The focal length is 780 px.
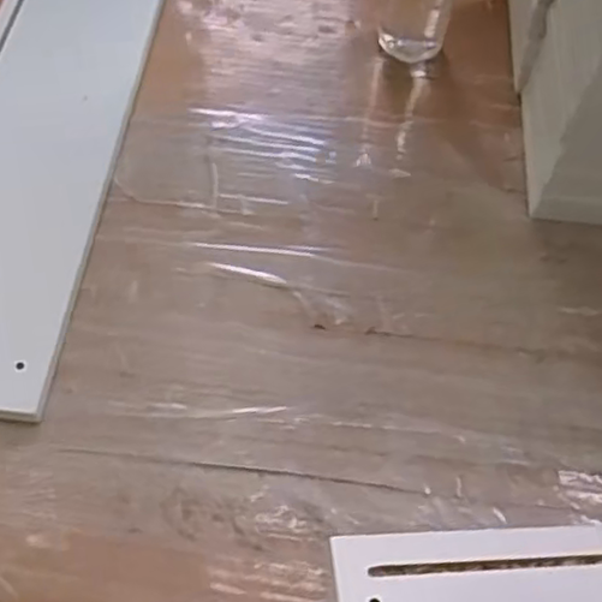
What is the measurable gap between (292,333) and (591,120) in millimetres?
231

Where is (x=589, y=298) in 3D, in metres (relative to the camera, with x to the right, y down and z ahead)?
(0.199, -0.002, 0.545)

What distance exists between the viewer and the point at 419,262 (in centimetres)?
54.7

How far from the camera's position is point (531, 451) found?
47.1cm

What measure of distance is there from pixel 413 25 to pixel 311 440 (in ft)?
1.15

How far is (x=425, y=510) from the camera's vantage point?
0.44 metres

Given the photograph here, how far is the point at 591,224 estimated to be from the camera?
0.57 meters

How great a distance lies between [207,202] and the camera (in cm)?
56.6

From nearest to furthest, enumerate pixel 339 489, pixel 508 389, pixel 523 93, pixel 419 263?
1. pixel 339 489
2. pixel 508 389
3. pixel 419 263
4. pixel 523 93

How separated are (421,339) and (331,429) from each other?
93mm

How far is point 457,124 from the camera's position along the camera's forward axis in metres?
0.64

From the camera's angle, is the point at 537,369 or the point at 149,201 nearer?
the point at 537,369

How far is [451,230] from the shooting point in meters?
0.56

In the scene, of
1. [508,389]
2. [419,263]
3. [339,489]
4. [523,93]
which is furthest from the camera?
[523,93]

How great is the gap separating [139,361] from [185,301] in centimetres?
5.2

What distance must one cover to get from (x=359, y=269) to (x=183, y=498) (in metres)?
0.20

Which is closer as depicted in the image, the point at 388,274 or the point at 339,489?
the point at 339,489

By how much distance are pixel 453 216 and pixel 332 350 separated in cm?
14.7

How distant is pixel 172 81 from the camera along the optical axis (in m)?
0.62

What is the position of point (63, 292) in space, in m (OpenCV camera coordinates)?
(-0.157, -0.005, 0.506)

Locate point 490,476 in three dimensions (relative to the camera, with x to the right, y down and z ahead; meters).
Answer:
(0.111, 0.103, 0.459)

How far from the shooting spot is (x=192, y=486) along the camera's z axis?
44.7cm

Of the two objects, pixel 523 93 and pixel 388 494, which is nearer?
pixel 388 494
